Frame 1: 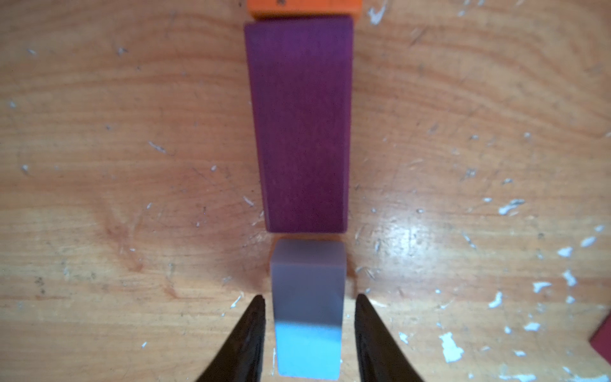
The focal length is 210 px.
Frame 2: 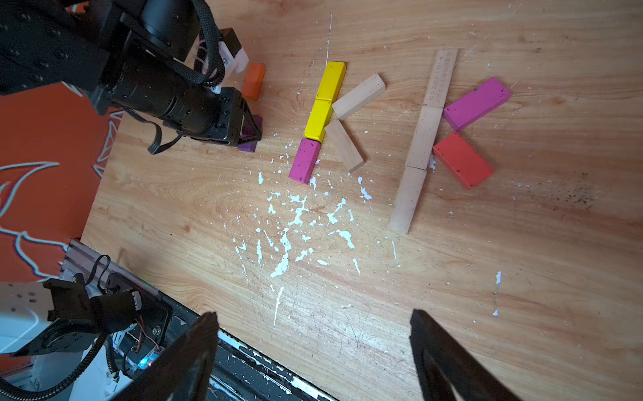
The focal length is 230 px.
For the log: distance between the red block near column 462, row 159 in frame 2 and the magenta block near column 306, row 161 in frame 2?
Roughly 20.0cm.

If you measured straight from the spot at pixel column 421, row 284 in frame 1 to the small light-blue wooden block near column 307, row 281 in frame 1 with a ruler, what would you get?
Roughly 5.3cm.

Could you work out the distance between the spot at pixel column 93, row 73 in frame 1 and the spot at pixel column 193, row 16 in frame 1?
Roughly 4.2cm.

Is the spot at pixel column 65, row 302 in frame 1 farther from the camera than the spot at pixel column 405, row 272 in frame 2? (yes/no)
No.

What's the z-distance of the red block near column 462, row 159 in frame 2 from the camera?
Roughly 25.7cm.

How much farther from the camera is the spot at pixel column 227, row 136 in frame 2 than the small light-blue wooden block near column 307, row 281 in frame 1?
23.2cm.

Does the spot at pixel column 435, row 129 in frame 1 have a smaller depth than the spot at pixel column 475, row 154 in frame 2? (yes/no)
Yes.

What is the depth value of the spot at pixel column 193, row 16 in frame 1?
Roughly 6.8cm.

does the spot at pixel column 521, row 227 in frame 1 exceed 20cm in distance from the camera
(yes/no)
No.

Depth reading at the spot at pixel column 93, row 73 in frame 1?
Roughly 7.5cm.

